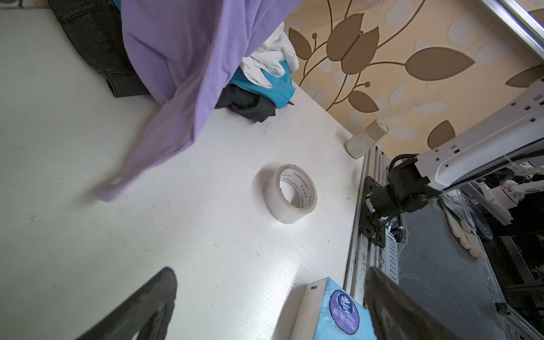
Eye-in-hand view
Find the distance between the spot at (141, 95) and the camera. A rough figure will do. roughly 34 centimetres
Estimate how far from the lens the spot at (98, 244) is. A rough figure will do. roughly 21 centimetres
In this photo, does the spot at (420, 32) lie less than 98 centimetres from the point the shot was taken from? yes
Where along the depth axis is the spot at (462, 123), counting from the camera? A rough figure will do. roughly 58 centimetres
